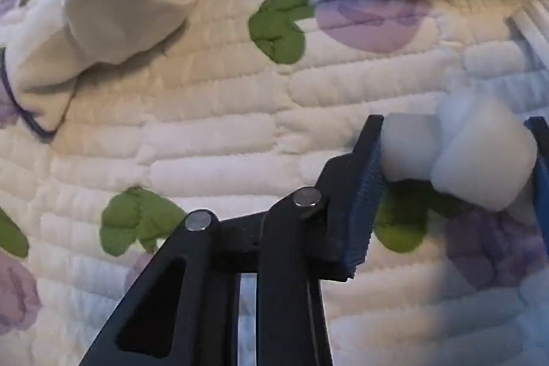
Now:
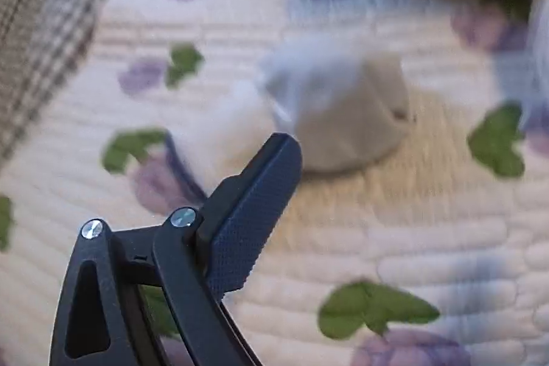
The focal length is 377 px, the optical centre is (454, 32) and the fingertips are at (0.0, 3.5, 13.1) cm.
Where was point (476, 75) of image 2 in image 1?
out of view
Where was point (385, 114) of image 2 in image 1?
out of view
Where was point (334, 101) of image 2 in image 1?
out of view
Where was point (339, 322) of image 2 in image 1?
[117, 236]
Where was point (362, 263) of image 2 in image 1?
[137, 168]
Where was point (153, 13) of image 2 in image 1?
out of view
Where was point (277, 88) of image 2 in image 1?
out of view
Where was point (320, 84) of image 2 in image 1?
out of view
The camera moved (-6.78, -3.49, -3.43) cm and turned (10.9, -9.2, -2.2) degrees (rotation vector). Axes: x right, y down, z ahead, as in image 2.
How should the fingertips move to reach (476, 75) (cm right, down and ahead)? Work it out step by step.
Same point in image 1: out of view, so can't triangulate
Estimated depth ≈ 21.5 cm
Right of the camera = (x - centre x) × depth / focal length = (476 - 454) × 21.5 / 377 = 1.3 cm
Down from the camera = (y - centre y) × depth / focal length = (75 - 32) × 21.5 / 377 = 2.5 cm
Offset = (right, down, depth) - fingertips = (1.3, 2.5, 21.5) - (0.0, 3.5, 13.1) = (1.3, -1.0, 8.4) cm
Between the fingers? no
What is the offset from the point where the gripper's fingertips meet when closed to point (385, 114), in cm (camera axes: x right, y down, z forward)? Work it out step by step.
Same point in image 1: out of view, so can't triangulate
Estimated depth ≈ 15.1 cm
Right of the camera = (x - centre x) × depth / focal length = (385 - 454) × 15.1 / 377 = -2.8 cm
Down from the camera = (y - centre y) × depth / focal length = (114 - 32) × 15.1 / 377 = 3.3 cm
Offset = (right, down, depth) - fingertips = (-2.8, 3.3, 15.1) - (0.0, 3.5, 13.1) = (-2.8, -0.2, 2.0) cm
Between the fingers? no
